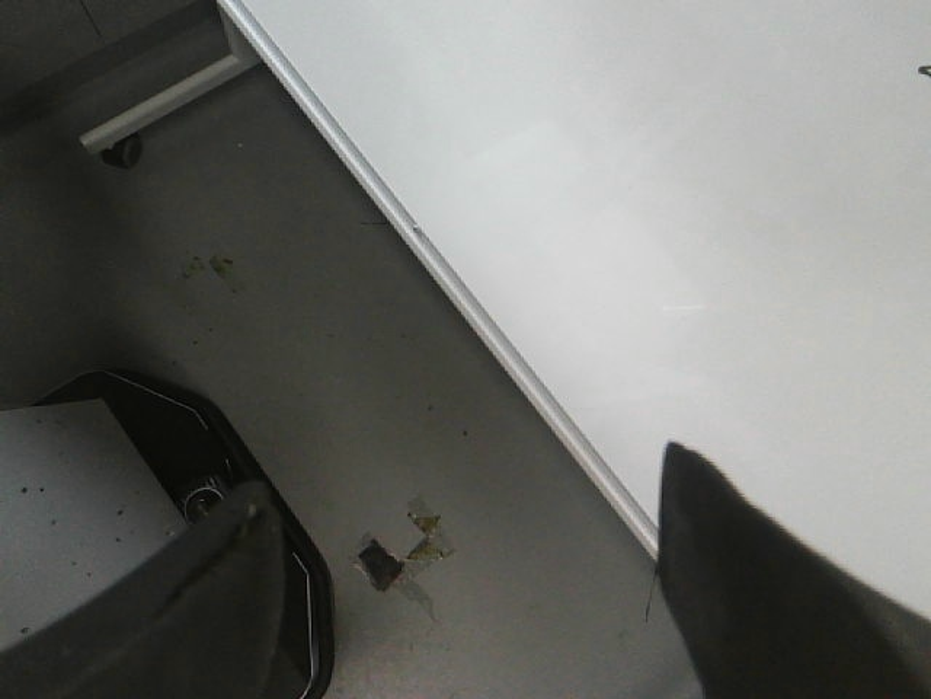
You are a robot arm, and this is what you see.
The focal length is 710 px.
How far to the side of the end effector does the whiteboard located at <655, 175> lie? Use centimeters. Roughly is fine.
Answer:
That's 9 centimeters to the right.
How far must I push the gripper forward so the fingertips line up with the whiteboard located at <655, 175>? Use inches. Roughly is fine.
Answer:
About 10 inches along the axis.
